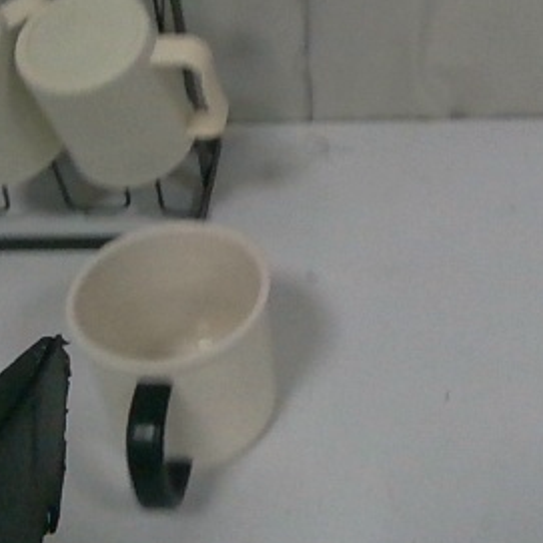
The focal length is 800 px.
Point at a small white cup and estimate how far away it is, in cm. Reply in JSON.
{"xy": [165, 313], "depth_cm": 43.9}
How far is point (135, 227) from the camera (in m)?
0.538
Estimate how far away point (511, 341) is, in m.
0.451
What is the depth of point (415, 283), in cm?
49.1
